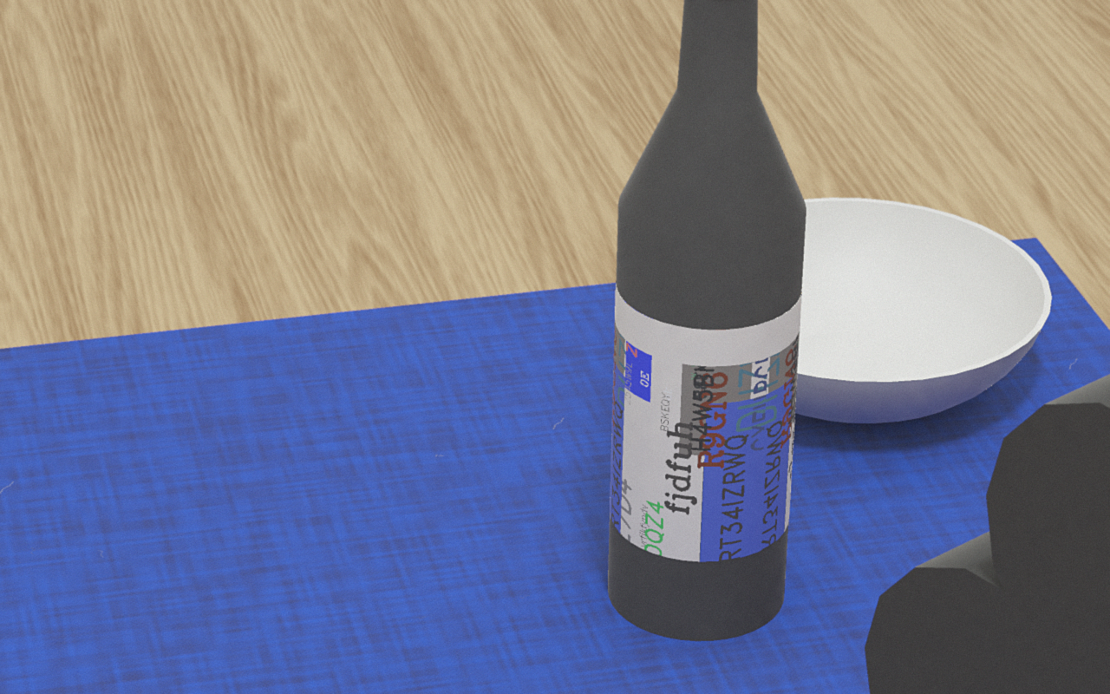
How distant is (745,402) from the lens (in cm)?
140.4

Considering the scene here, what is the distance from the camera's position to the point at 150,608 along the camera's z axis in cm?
147.3

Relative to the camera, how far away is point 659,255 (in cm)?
137.5

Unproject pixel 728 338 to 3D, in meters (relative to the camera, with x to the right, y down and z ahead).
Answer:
(0.069, -0.003, 1.386)

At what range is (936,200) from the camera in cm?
331.6

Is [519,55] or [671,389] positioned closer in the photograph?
[671,389]

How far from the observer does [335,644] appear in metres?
1.451

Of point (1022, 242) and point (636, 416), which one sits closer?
point (636, 416)

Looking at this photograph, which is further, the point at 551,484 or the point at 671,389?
the point at 551,484

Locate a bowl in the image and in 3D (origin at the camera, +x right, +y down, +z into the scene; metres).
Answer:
(908, 310), at (0.172, -0.018, 1.690)

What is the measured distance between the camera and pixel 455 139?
3416 mm

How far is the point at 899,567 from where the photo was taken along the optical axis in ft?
4.952

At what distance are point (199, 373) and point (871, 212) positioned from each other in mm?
339

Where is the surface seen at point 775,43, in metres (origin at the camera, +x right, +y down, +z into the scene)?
(0.230, -0.316, 3.623)

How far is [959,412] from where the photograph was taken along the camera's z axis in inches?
64.00

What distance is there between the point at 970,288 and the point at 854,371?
3.04 inches

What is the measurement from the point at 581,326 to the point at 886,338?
14.8cm
